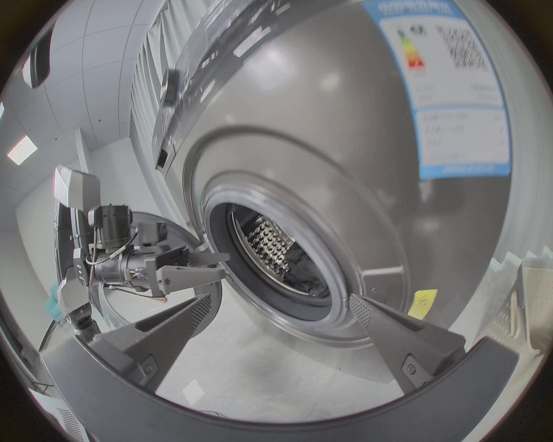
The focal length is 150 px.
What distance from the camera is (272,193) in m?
0.152

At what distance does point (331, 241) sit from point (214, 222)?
0.252 metres

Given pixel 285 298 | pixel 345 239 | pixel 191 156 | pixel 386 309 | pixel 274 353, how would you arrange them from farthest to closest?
pixel 274 353
pixel 285 298
pixel 191 156
pixel 345 239
pixel 386 309

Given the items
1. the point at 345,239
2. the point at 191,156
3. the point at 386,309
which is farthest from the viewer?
the point at 191,156

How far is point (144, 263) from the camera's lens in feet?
0.499

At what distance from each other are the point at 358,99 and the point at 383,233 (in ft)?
0.297

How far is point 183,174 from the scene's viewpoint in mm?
251

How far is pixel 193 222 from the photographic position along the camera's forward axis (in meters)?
0.366

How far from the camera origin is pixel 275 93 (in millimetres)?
86

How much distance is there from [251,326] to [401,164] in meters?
0.843

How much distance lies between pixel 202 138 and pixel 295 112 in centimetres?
13.0

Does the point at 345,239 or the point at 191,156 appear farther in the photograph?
the point at 191,156

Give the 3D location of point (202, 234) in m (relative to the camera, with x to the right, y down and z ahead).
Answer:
(-0.202, 0.036, 0.379)

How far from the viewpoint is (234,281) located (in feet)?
1.378

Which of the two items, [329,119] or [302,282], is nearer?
[329,119]

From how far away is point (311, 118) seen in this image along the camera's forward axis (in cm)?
8.4

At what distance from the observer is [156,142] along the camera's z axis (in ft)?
0.865

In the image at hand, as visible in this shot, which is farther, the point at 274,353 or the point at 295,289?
the point at 274,353

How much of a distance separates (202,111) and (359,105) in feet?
0.512

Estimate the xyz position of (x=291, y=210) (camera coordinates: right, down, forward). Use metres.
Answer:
(0.015, -0.010, 0.149)

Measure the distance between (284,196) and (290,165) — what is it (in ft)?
0.114

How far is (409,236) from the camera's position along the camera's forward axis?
8.3cm

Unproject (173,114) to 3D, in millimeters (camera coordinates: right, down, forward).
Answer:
(-146, -150, 156)
